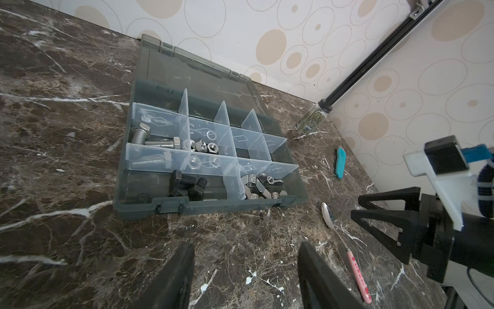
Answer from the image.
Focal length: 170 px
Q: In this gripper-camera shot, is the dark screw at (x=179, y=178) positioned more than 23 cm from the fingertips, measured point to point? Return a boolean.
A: false
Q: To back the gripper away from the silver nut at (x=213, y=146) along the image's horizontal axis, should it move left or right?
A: right
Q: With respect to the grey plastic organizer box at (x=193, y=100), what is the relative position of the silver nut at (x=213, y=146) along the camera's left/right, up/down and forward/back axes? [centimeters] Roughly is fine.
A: right: 4 cm / down: 8 cm / forward: 1 cm
